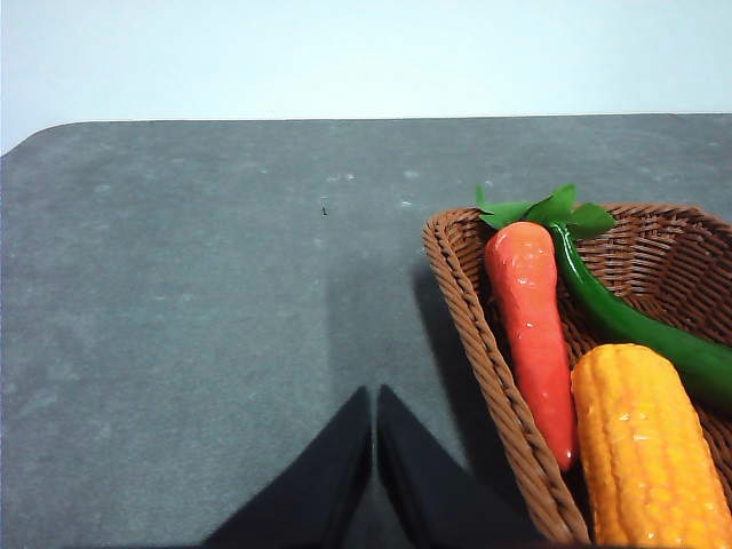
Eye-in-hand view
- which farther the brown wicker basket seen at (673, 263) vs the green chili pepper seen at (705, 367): The brown wicker basket
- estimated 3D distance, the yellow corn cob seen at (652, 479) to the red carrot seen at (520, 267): 135 mm
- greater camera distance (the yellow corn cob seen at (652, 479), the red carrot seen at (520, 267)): The red carrot
